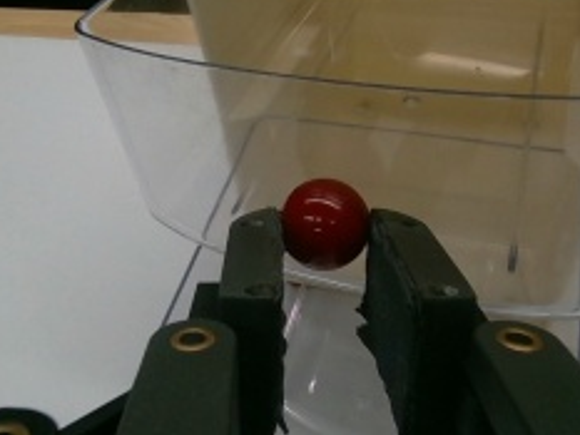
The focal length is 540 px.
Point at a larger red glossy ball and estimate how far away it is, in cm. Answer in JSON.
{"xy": [327, 212], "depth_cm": 11.2}
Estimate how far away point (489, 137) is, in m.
0.12
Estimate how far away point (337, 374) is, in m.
0.23
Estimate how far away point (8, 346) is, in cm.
26.2
